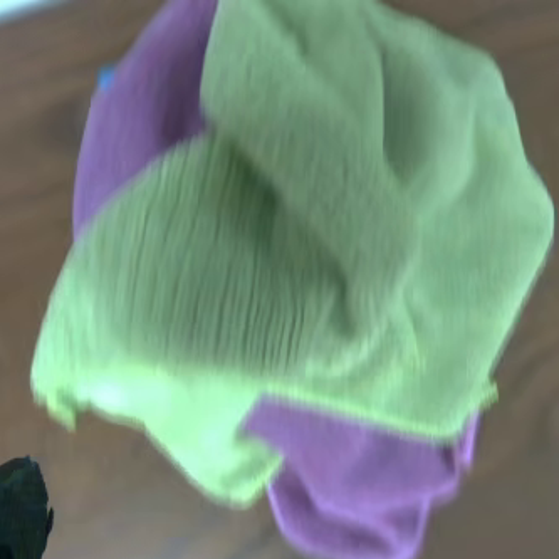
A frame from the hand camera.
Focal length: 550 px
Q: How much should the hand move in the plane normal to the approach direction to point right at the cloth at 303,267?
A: 0 millimetres to the right, 7 millimetres up.
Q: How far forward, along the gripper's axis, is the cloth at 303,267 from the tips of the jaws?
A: 94 millimetres.
